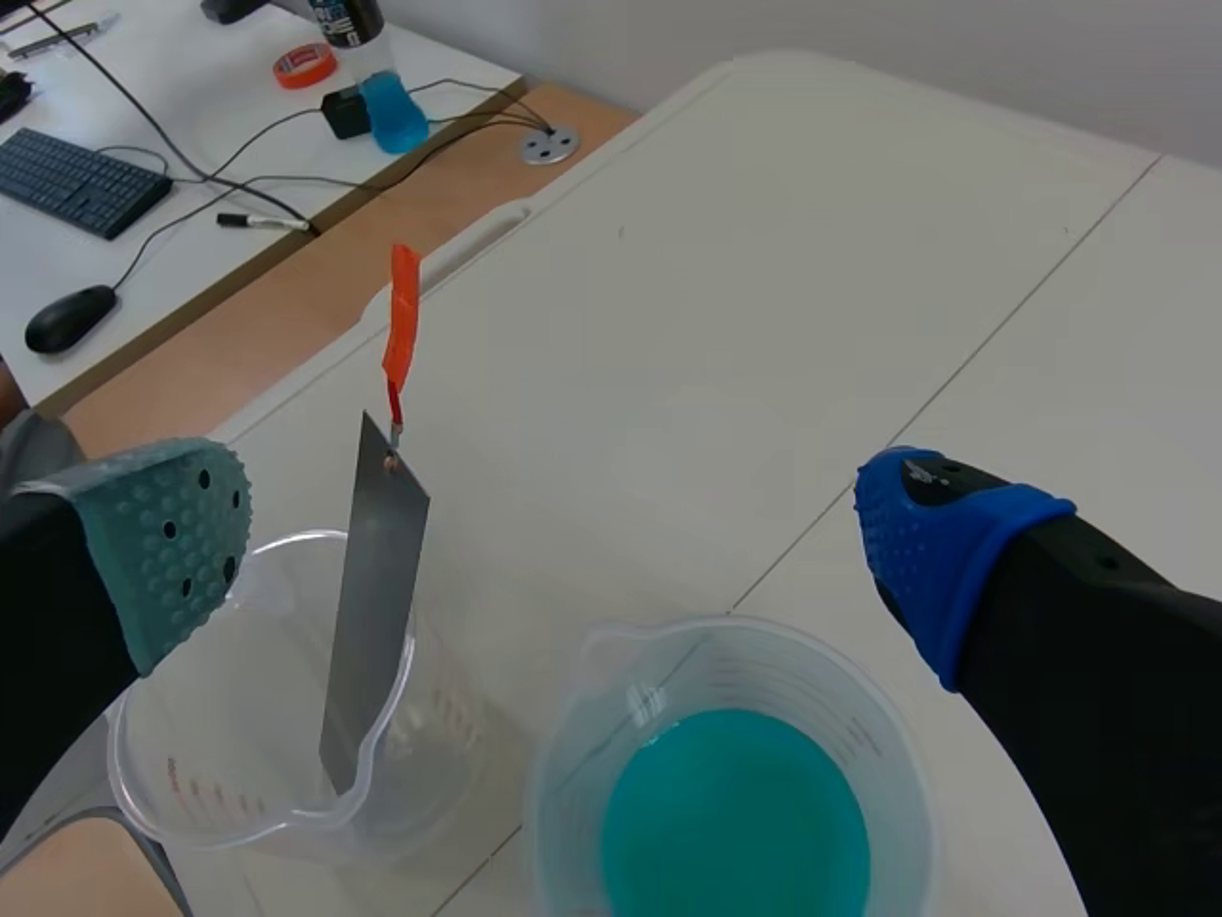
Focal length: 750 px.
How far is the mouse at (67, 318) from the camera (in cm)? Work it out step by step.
Physical size: about 10.7 cm
Edge pixels: (29, 348), (111, 286)
Size in pixels = sqrt((111 - 29)^2 + (348 - 286)^2) = 103 px
Depth = focal length * physical size / size in pixels = 750 * 10.7 / 103 = 77.9 cm
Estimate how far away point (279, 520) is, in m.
0.351
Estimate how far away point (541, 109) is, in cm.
92.0
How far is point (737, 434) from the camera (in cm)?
33.5
